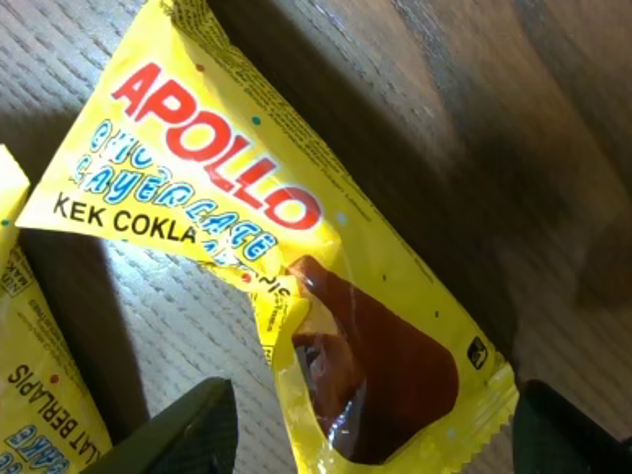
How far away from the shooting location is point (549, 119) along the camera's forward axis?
93mm

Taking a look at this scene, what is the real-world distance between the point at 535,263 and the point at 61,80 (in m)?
0.104

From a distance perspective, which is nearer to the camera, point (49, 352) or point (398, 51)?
point (398, 51)

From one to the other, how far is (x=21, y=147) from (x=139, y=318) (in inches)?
1.83

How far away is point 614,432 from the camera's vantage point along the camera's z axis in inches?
4.61

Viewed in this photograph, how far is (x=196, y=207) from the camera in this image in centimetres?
8.6

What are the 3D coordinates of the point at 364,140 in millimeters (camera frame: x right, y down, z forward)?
(10, -19, 103)

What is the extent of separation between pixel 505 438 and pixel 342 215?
7.7 cm

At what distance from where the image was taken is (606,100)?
0.090 m

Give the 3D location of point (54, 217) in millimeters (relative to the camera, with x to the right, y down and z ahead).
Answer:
(-43, -3, 92)

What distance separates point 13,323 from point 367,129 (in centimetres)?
9.1

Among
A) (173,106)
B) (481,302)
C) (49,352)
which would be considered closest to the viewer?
(173,106)

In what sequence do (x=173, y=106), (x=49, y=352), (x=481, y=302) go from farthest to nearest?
(x=49, y=352)
(x=481, y=302)
(x=173, y=106)

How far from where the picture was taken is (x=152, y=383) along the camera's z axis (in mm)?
142

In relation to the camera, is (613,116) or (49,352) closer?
(613,116)

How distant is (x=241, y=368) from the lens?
0.437 ft

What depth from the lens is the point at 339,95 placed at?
10.1 cm

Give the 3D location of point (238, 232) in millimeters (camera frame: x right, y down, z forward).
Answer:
(-12, -1, 86)

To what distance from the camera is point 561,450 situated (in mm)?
70

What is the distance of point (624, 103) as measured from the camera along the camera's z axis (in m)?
0.089

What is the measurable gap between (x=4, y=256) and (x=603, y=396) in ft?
0.434
